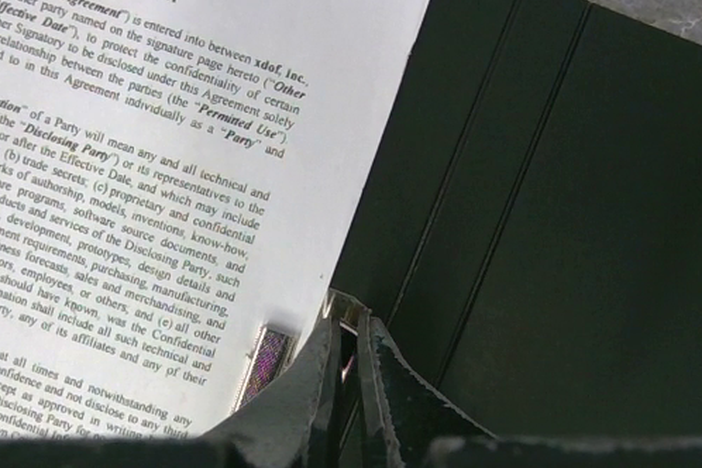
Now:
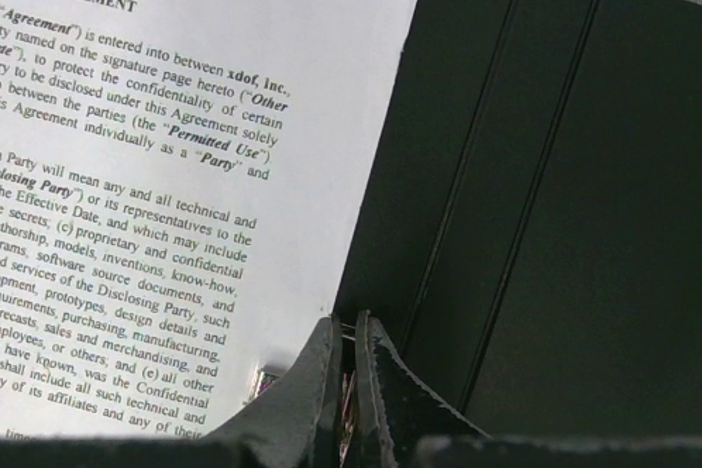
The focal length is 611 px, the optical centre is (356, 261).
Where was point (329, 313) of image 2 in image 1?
[327, 283]
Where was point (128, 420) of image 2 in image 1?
[142, 363]
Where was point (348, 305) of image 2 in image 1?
[346, 275]
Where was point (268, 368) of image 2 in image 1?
[270, 325]
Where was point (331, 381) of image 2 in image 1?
on the gripper
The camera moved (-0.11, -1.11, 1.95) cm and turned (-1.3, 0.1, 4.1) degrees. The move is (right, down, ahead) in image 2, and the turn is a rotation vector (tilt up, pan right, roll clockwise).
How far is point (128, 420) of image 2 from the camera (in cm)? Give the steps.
In image 1: (142, 363)
Lens distortion: small
Corrected for the turn = (142, 363) rotated by (1.3, -0.1, -4.1) degrees = (149, 364)
Disparity in y = 364 - 420 = -56 px
Pixels from centre = 364 - 261 = 103 px
Depth = (focal length * move down - pixels from centre * move ahead) / disparity = (611 * (-1.11) - 103 * 1.95) / (-56) = (-678.21 - 200.85) / (-56) = -879.06 / (-56) = 15.7 cm
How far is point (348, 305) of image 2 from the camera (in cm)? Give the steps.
In image 1: (346, 275)
Lens distortion: small
Corrected for the turn = (346, 275) rotated by (1.3, -0.1, -4.1) degrees = (345, 262)
Disparity in y = 262 - 305 = -43 px
Pixels from centre = 262 - 261 = 1 px
Depth = (focal length * move down - pixels from centre * move ahead) / disparity = (611 * (-1.11) - 1 * 1.95) / (-43) = (-678.21 - 1.95) / (-43) = -680.16 / (-43) = 15.8 cm
